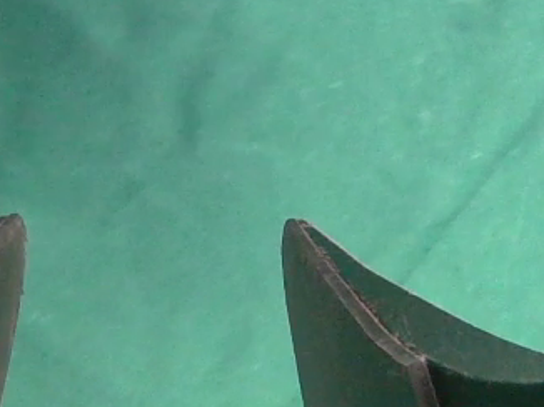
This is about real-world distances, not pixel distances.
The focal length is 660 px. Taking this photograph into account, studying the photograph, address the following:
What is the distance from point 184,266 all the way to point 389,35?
0.103 metres

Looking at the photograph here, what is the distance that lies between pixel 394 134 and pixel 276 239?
0.055m

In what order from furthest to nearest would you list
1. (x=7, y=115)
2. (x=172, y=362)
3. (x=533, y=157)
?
(x=533, y=157)
(x=172, y=362)
(x=7, y=115)

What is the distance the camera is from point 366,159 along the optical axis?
233 millimetres

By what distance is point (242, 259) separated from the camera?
230 mm

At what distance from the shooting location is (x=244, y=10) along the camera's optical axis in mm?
200

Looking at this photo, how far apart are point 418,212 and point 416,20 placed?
0.070 metres

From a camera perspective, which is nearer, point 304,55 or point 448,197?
point 304,55

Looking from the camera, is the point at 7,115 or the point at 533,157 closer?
the point at 7,115

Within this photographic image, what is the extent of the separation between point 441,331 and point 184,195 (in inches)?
5.37

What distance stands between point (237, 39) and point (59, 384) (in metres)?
0.132

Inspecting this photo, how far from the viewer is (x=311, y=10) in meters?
0.207

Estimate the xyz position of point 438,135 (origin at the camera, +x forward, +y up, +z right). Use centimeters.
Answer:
(24.0, 2.4, 5.8)

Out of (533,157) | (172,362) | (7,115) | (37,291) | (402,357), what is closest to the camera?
(402,357)

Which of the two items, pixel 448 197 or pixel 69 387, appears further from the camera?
pixel 448 197

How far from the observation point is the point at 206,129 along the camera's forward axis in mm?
209

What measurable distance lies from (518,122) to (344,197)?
7.1 centimetres

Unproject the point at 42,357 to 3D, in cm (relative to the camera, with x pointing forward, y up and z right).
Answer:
(21.7, -5.2, -7.8)

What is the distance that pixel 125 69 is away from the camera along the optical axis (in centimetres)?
19.3

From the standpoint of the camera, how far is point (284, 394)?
25.7cm

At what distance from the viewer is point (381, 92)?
8.91 inches

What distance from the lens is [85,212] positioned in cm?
20.4

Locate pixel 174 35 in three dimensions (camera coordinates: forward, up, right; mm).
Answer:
(195, 51, -30)
